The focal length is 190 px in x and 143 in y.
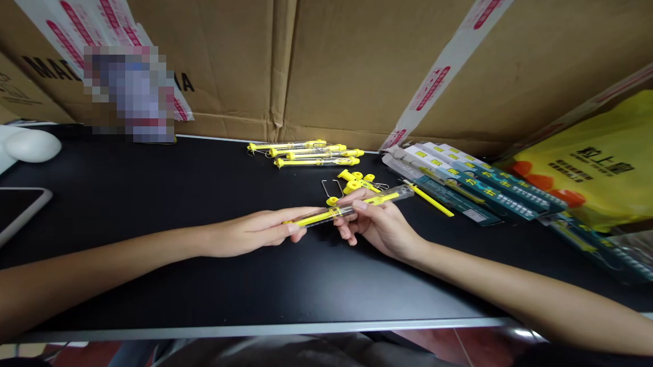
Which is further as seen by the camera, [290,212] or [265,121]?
[265,121]

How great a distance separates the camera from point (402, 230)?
0.727 ft

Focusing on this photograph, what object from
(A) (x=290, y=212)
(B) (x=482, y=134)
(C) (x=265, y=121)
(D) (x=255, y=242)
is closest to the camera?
(D) (x=255, y=242)

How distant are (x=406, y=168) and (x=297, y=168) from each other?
0.219 metres

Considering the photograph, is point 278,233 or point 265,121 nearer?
point 278,233

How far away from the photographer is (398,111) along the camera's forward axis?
15.34 inches

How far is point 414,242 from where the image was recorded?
0.226 metres

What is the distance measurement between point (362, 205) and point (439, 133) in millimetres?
351

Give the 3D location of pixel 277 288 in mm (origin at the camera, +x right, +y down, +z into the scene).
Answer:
(-70, 199, 249)

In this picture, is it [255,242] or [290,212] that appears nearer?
[255,242]

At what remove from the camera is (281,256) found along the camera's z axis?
247mm

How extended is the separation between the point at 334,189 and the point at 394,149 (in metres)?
0.175

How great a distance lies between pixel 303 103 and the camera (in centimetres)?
34.4

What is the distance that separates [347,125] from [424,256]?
1.059ft

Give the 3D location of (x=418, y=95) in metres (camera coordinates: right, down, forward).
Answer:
(0.153, -0.199, 0.365)

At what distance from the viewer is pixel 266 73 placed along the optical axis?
28.2 centimetres

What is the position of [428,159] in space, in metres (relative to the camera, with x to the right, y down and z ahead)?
(0.176, -0.056, 0.375)

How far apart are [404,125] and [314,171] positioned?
22.3 cm

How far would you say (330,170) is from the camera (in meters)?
0.384

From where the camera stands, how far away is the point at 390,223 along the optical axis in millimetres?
214

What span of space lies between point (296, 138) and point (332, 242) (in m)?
0.287

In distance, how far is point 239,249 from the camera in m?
0.167

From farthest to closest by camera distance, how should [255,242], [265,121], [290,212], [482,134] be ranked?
[482,134] → [265,121] → [290,212] → [255,242]
